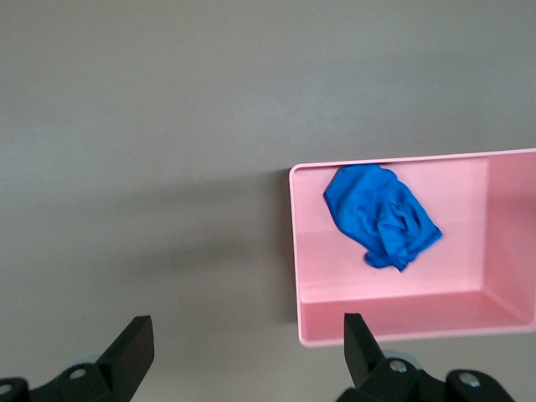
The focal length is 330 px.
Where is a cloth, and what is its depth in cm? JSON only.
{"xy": [380, 216], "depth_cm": 46.2}
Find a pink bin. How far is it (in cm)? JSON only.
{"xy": [403, 316], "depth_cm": 47.3}
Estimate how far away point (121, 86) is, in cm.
46.2
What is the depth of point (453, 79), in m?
0.464
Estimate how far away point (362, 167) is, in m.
0.454
